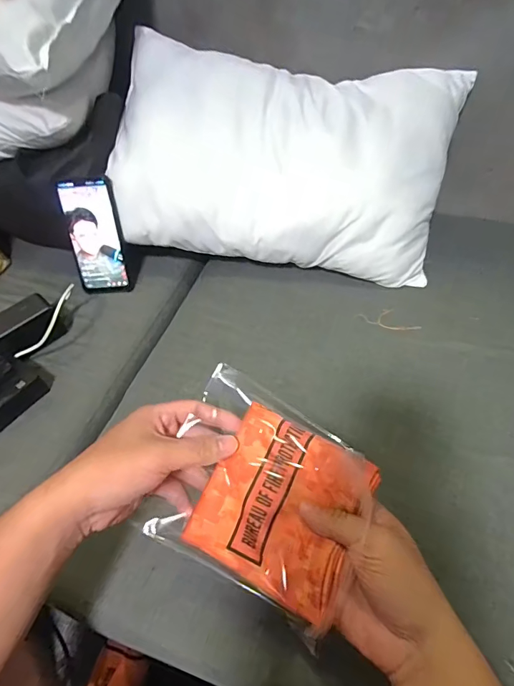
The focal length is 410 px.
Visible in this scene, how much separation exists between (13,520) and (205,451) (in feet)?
0.440

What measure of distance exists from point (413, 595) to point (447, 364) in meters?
0.314

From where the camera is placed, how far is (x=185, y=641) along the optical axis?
14.04 inches

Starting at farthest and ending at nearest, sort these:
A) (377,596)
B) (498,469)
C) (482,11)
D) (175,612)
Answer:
1. (482,11)
2. (498,469)
3. (175,612)
4. (377,596)

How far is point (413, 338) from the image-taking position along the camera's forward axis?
0.535 meters

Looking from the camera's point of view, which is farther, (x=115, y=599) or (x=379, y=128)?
(x=379, y=128)

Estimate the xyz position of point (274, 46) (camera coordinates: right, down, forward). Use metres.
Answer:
(0.027, -0.454, 0.629)

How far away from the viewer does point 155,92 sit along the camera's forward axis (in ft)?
1.888

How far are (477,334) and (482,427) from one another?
0.429 ft

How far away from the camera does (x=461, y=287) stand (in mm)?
583

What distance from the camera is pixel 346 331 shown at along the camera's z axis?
1.812 ft

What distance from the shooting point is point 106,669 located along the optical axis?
2.043 ft

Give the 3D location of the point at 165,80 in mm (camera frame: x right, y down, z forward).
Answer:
(-130, -373, 583)

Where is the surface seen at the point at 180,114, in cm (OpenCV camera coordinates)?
(-10.4, -31.0, 55.7)

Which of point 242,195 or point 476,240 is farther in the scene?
point 476,240

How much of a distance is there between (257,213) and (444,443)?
371 mm

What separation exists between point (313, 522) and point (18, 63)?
0.552 metres

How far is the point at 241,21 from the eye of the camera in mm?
615

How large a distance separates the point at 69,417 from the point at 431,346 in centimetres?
46.9

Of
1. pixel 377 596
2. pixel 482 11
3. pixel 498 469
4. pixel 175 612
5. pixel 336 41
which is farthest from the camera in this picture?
pixel 336 41

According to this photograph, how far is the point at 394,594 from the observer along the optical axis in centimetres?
25.3

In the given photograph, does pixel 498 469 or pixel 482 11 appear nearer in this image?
pixel 498 469

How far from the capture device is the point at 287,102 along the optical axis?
1.820 ft
